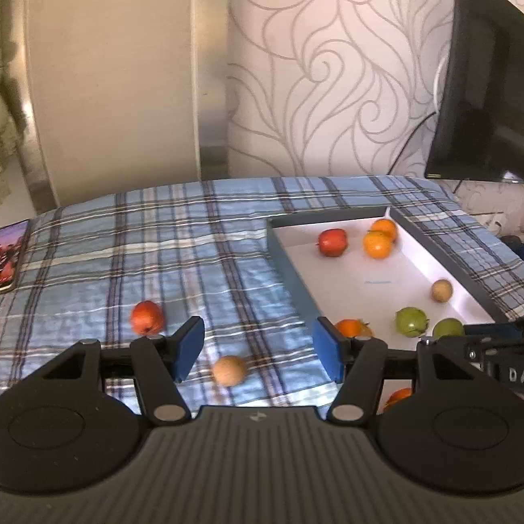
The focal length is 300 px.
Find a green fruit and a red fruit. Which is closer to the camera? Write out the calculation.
Green fruit: pixel (411, 319), depth ≈ 23.5 cm
Red fruit: pixel (332, 241), depth ≈ 32.4 cm
Compare the depths: 23.5 < 32.4
Closer to the camera: green fruit
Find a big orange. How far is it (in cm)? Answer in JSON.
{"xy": [377, 244], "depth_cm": 32.7}
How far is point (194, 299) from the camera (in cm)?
28.6
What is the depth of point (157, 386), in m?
0.07
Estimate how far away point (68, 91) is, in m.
0.37
